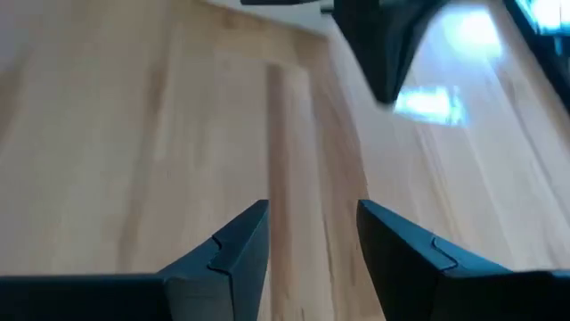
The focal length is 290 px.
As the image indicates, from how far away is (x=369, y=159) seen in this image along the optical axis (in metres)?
0.27

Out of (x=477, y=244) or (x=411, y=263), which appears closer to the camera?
(x=411, y=263)

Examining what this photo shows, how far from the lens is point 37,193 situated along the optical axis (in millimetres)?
188

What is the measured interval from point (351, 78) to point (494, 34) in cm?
28.8

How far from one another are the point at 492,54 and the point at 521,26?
116 mm

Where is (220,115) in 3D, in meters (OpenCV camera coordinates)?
(-0.061, -0.038, 0.248)

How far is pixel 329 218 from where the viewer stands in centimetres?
23.1

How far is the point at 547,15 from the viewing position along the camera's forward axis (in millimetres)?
441

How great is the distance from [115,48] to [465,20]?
0.46m

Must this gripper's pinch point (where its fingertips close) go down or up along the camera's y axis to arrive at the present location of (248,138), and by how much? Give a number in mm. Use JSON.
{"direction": "up", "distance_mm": 37}

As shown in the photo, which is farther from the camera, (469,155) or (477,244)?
(469,155)

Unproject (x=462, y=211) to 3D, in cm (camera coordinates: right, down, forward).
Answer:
(15.9, 4.8, 26.7)

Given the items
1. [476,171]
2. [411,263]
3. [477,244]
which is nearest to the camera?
[411,263]

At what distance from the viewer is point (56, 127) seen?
210 mm

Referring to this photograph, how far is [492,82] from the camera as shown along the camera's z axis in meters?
0.37

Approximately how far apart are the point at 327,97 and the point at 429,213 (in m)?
0.14

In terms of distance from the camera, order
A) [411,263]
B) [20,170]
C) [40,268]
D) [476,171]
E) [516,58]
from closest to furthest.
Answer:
1. [411,263]
2. [40,268]
3. [20,170]
4. [476,171]
5. [516,58]

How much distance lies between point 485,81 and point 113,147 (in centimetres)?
42.4

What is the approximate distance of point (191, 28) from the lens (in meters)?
0.28

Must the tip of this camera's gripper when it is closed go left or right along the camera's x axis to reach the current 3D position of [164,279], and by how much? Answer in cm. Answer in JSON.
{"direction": "left", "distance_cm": 2.6}

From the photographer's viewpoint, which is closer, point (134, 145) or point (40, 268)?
point (40, 268)

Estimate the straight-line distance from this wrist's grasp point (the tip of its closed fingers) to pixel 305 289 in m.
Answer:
0.12

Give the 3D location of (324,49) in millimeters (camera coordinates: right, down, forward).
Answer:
(37, -122, 318)

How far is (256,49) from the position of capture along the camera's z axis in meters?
0.29

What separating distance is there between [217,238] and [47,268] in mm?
168

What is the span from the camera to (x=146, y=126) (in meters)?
0.23

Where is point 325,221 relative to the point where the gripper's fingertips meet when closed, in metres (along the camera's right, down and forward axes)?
(0.016, 0.030, 0.120)
